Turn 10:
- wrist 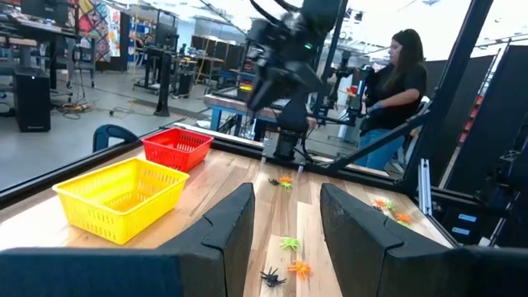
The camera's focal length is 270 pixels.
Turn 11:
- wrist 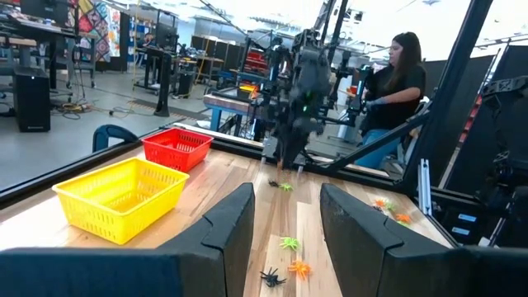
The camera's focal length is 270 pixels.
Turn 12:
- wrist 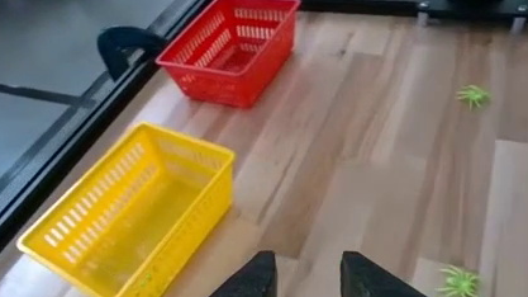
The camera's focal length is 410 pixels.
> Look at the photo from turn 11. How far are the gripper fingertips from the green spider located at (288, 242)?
Close to 34.3 cm.
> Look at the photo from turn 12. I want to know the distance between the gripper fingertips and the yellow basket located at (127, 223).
About 30.7 cm straight-line.
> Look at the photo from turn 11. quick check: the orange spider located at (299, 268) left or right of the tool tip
I'm going with right.
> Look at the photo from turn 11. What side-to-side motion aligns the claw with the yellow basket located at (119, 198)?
Roughly 24.9 cm left for the yellow basket located at (119, 198).
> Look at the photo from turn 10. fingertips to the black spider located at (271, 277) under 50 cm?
Yes
